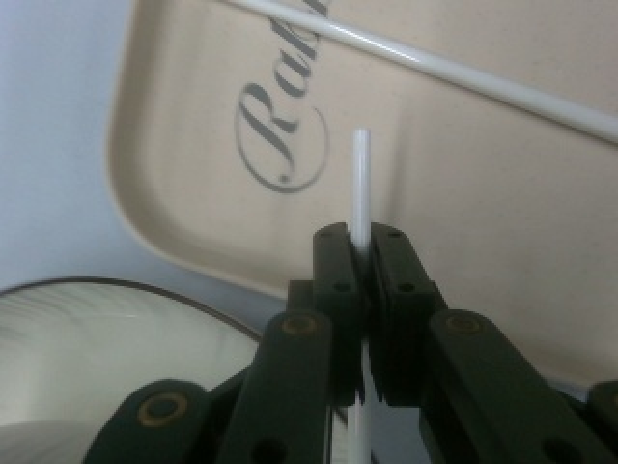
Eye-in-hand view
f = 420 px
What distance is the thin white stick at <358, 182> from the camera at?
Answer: 0.106 meters
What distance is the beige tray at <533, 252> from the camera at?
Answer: 0.121 meters
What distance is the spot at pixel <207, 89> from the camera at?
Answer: 0.134 meters
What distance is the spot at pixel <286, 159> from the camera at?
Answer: 0.131 meters
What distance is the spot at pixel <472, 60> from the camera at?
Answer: 0.121 meters
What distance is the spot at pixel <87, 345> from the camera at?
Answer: 0.140 meters
